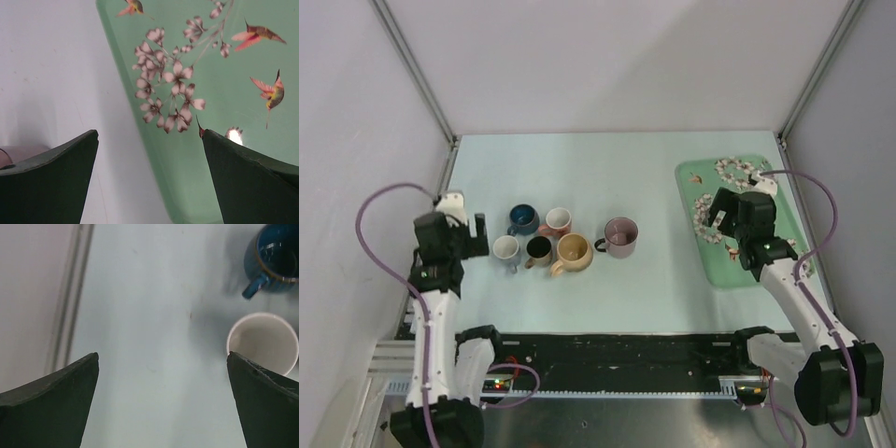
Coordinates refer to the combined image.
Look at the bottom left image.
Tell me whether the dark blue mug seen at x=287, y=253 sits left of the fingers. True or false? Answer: false
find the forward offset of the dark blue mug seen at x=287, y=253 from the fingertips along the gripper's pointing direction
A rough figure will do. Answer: 178 millimeters
